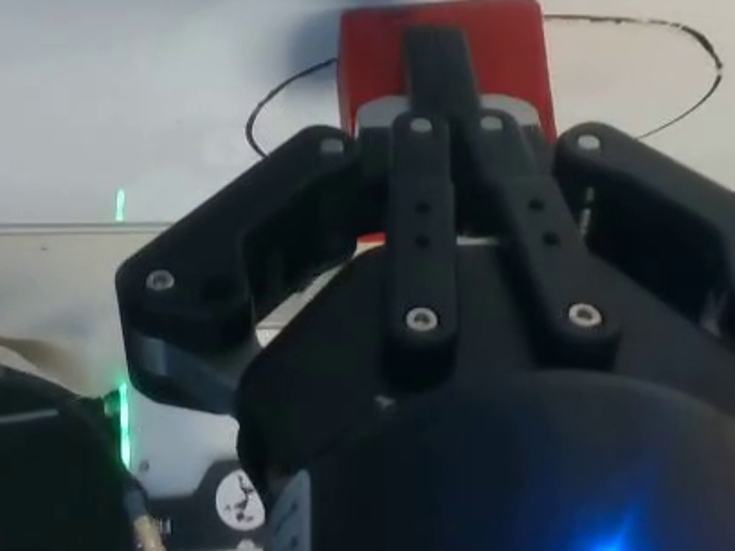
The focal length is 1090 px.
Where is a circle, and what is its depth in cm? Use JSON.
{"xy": [240, 508], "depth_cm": 69.9}
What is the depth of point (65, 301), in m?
0.667
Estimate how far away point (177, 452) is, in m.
0.719
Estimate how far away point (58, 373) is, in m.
0.757
